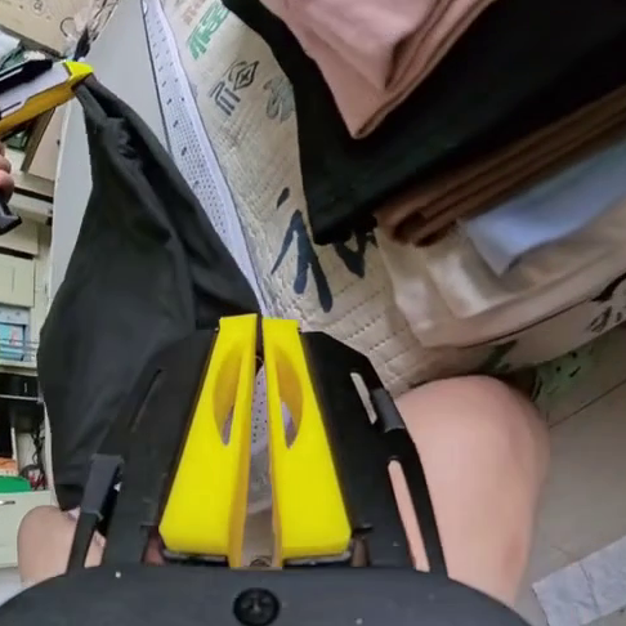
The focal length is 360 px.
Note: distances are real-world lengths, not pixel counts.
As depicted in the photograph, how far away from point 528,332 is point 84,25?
6.460 ft

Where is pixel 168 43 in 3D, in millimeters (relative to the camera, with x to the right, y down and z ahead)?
(-225, -458, 478)

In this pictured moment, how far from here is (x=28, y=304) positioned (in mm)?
2015

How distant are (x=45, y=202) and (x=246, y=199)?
2.23 meters

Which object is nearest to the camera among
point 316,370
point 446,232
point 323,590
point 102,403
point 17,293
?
point 323,590

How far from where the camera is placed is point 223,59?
356 millimetres

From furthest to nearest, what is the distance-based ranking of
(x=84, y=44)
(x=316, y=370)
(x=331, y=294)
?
(x=84, y=44), (x=331, y=294), (x=316, y=370)

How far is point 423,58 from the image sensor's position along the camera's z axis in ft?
0.41

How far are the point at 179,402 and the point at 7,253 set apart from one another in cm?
294.0

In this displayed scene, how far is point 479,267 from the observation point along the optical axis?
0.17m

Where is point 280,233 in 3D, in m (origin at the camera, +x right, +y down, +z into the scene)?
(-0.023, -0.058, 0.261)

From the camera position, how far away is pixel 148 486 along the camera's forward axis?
61 millimetres

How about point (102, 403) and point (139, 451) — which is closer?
point (139, 451)

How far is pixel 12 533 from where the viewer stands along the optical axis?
4.083 ft

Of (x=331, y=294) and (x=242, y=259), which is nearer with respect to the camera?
(x=331, y=294)

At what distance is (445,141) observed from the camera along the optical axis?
0.439ft

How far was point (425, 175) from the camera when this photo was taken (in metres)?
0.15

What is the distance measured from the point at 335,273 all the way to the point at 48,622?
0.21 m

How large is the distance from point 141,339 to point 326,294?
0.19 metres

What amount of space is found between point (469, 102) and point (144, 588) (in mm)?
173

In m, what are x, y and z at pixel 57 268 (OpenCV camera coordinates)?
(-0.517, -0.096, 0.616)

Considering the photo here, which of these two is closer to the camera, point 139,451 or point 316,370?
point 139,451

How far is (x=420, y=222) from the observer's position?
0.16m
